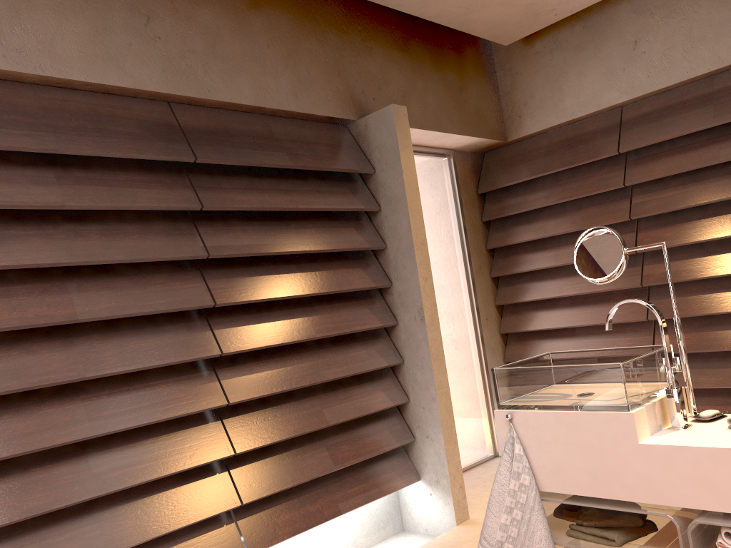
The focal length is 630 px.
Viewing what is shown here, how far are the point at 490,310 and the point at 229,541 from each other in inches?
93.9

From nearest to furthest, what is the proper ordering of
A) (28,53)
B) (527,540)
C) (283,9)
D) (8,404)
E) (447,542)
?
(527,540)
(8,404)
(28,53)
(447,542)
(283,9)

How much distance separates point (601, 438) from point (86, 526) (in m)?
1.61

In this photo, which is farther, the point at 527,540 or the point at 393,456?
the point at 393,456

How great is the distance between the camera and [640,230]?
11.7 feet

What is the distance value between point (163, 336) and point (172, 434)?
0.36 meters

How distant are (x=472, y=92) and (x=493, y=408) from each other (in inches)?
78.8

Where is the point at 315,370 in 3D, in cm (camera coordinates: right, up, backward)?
(-22, -42, -273)

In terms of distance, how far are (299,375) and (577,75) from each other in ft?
8.18

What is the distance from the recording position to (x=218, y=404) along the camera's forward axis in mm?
2368

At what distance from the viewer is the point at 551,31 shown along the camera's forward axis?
3.88 metres

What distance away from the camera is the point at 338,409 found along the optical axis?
2.79 meters

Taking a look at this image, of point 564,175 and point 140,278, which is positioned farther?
point 564,175

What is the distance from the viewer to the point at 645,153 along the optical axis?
3528mm

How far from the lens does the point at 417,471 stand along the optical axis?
3068 millimetres

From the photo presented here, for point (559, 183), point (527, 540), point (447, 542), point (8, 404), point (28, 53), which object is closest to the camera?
point (527, 540)

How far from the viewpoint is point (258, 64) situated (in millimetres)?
2827

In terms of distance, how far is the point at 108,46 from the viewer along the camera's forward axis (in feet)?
7.73

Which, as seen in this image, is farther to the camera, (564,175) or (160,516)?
(564,175)

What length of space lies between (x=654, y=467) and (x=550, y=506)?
534mm

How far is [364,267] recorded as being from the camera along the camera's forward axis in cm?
306

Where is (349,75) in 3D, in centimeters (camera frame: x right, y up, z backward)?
(-8, 101, -322)

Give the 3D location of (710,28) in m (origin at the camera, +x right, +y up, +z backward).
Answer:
(1.77, 1.26, -3.25)
